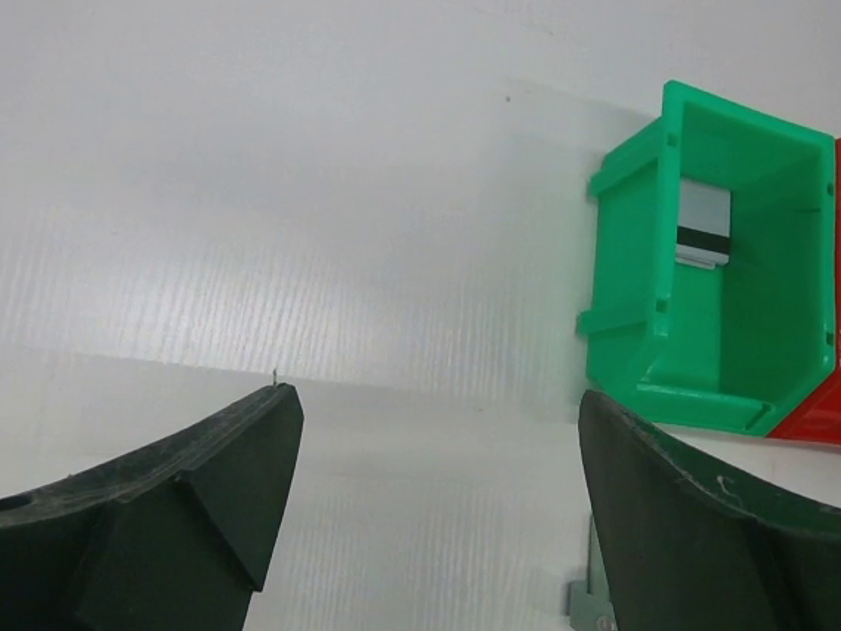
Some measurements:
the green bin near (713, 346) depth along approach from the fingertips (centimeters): 15.2
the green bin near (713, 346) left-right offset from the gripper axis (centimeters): right by 17.6
